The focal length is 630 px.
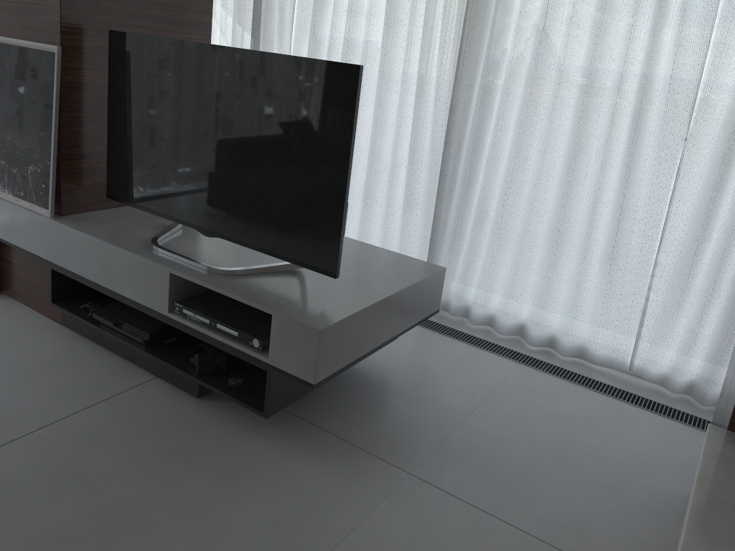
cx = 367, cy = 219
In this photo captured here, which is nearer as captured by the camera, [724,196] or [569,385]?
[724,196]

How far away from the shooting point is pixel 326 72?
2.02 m

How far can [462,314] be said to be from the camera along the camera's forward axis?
3.41 m

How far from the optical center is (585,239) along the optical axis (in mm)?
2960

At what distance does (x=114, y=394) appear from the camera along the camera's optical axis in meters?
2.35

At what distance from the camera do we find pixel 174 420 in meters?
2.24

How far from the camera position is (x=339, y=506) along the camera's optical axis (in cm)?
192

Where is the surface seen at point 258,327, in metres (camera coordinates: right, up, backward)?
(-0.37, -0.37, -2.17)

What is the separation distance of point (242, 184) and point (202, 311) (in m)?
0.47

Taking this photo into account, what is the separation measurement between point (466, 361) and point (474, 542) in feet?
3.78

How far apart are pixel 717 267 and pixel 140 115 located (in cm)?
247

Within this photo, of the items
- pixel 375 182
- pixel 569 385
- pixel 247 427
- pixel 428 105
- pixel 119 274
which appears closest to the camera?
pixel 247 427

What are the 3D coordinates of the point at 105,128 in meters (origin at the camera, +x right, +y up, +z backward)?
(-1.14, 0.39, -2.76)

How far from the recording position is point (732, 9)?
251 cm

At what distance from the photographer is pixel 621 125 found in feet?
9.28

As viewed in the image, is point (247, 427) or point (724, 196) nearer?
point (247, 427)

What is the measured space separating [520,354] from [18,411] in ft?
7.04

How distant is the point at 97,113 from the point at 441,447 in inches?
77.0

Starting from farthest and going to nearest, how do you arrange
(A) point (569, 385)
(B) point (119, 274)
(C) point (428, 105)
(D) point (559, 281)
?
(C) point (428, 105) → (D) point (559, 281) → (A) point (569, 385) → (B) point (119, 274)

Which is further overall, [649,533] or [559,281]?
[559,281]

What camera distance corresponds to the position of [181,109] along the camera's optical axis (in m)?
2.40

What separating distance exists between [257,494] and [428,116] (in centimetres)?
211

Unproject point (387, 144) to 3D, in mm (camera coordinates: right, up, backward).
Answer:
(114, 415, -3540)
